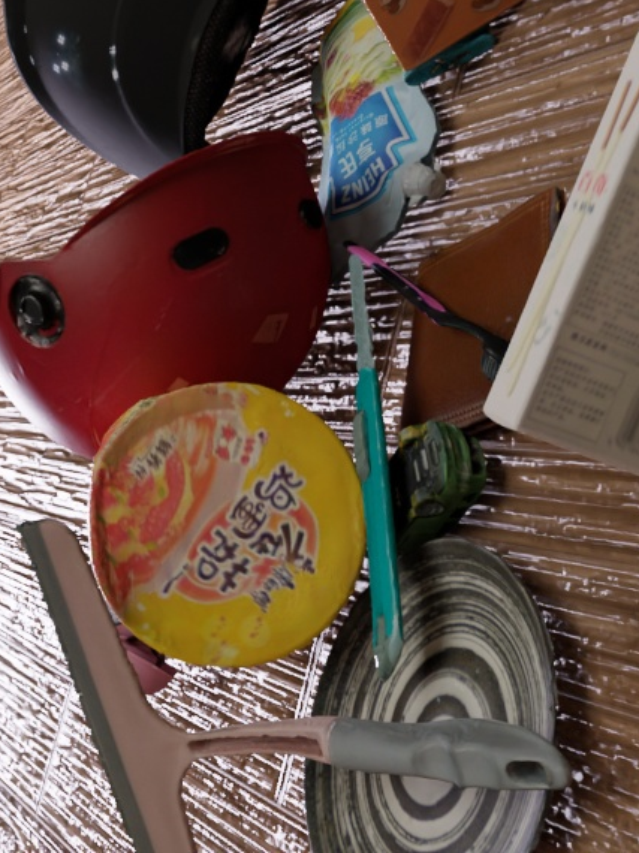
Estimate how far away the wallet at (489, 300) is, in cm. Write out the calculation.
Edges: (555, 186), (466, 429)
Real size ≈ 12.3 cm
Apparent size = √((555 - 466)² + (429 - 186)²) = 259 px
Focal length ≈ 1370 px
Distance from the camera = focal length × real size / apparent size = 1370 × 12.3 / 259 = 65.1 cm
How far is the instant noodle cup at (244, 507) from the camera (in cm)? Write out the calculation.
Edges: (226, 383), (226, 667)
Real size ≈ 14.8 cm
Apparent size = 667 - 383 = 284 px
Distance from the camera = focal length × real size / apparent size = 1370 × 14.8 / 284 = 71.4 cm
